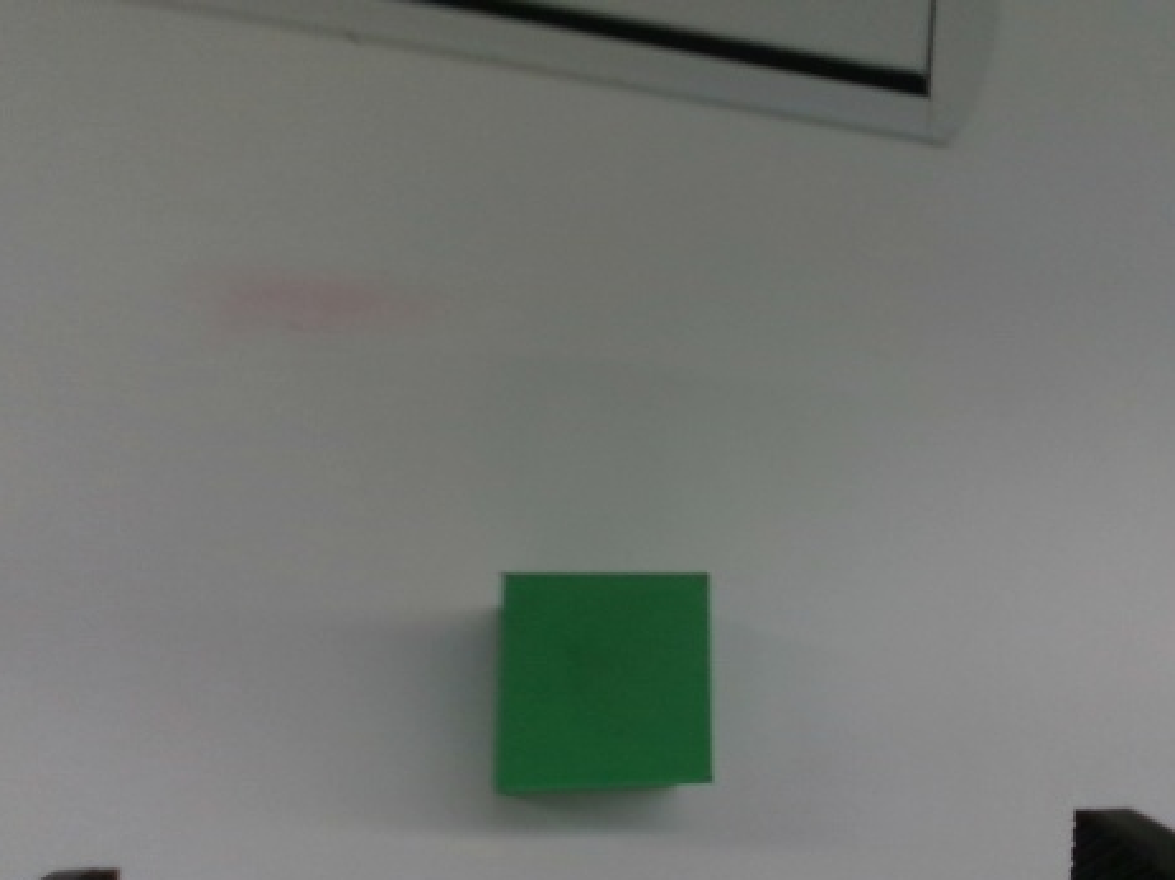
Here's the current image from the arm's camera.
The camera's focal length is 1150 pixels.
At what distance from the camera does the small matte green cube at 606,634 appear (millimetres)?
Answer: 258
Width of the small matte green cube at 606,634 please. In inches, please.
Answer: 1.8
